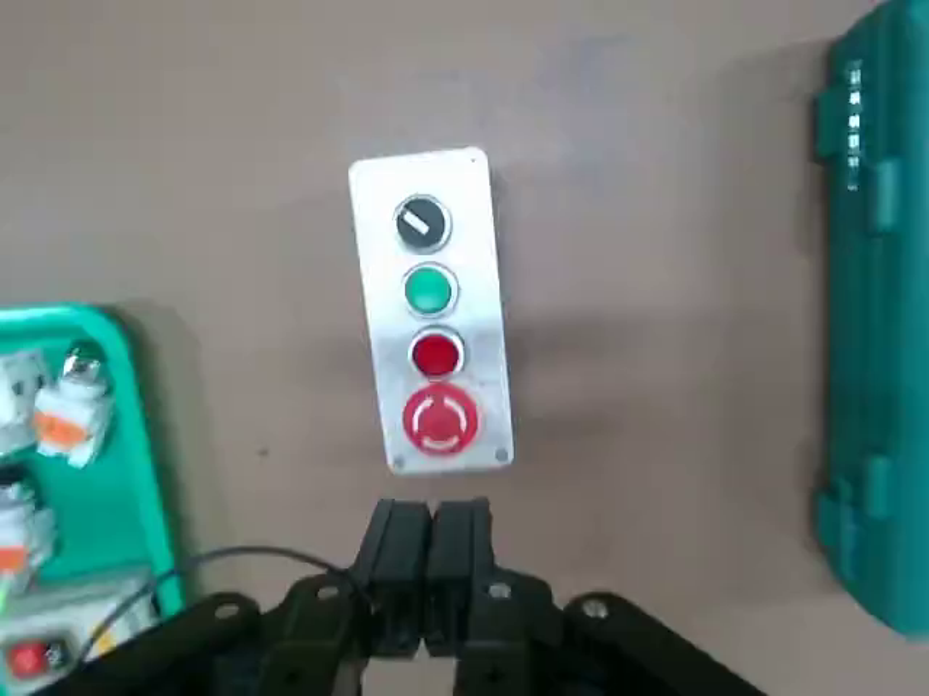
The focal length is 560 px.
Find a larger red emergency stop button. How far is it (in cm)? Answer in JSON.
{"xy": [440, 413], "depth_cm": 28.9}
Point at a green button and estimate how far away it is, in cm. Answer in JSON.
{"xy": [427, 289], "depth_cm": 28.1}
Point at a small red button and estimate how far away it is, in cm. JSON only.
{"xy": [437, 348], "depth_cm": 28.7}
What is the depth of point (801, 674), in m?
0.40
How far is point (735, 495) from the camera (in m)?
0.38
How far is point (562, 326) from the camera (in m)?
0.36
